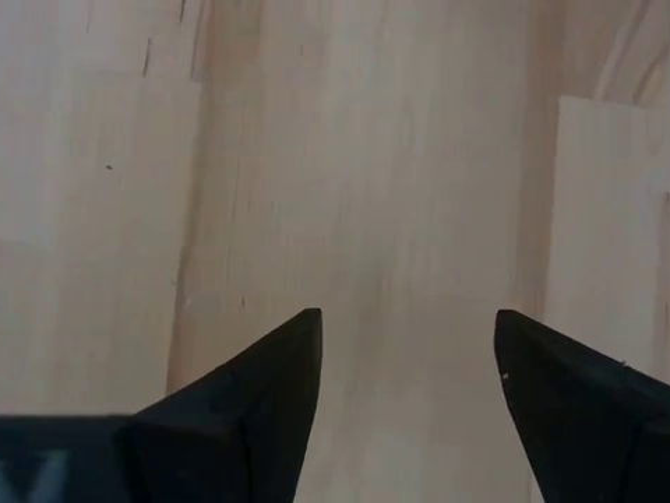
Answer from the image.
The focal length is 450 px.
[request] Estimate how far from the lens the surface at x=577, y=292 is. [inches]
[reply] Relative to the camera, the surface at x=577, y=292 sits at a depth of 6.9in.
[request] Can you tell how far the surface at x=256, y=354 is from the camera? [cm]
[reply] From the lens, the surface at x=256, y=354 is about 8.1cm away.
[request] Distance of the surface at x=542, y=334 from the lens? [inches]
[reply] In this image, the depth of the surface at x=542, y=334 is roughly 3.4in.
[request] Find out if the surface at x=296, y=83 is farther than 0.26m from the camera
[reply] No.
